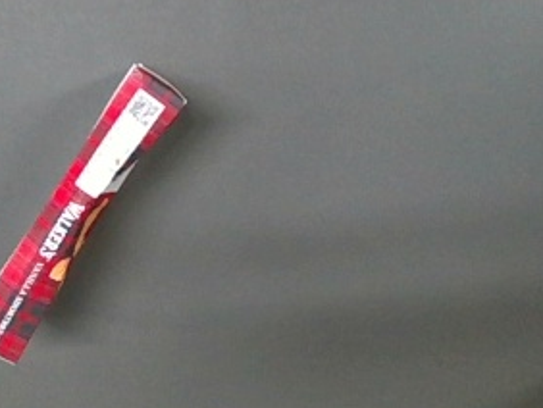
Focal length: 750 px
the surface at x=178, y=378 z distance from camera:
23.0 in
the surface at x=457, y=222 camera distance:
23.4 in
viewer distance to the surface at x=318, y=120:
22.2 in
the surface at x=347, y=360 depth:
23.7 in
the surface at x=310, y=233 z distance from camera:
22.8 in
